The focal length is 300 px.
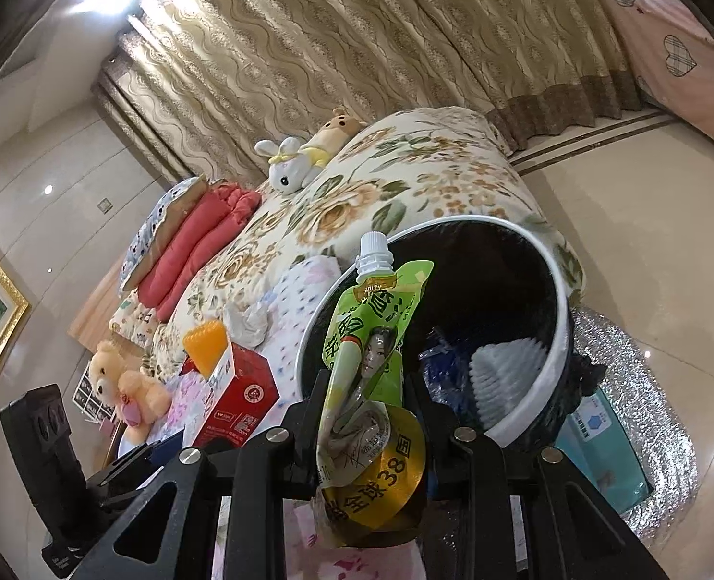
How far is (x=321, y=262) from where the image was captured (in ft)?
1.47

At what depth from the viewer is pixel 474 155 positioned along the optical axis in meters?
0.49

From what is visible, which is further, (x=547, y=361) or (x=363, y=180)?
(x=363, y=180)

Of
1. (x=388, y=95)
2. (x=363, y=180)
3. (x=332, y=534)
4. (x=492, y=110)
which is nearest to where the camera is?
(x=332, y=534)

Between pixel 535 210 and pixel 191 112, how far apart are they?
1806 mm

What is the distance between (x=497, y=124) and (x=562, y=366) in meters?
1.45

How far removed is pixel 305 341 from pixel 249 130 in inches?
62.84

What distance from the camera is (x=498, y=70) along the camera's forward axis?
3.243 ft

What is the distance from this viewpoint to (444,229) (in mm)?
240

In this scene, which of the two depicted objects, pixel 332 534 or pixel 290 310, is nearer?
pixel 332 534

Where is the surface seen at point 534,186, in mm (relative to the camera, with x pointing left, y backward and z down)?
(-704, -976, -425)

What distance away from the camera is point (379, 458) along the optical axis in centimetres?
7.3

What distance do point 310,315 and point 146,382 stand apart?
0.46m

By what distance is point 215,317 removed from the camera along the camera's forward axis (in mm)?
643

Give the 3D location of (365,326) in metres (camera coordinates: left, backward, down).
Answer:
(-0.003, -0.108, 0.013)

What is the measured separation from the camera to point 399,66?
1.05 m

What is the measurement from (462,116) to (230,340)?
94.3 cm

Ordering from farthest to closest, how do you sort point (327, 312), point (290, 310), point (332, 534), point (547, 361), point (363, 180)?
point (363, 180) > point (290, 310) > point (327, 312) > point (547, 361) > point (332, 534)

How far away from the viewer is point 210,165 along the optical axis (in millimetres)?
1563

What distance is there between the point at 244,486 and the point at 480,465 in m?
0.06

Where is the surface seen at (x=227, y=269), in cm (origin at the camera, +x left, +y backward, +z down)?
(33.2, -70.6, -5.6)

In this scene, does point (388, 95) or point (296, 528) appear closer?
point (296, 528)

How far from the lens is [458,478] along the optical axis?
0.197 feet
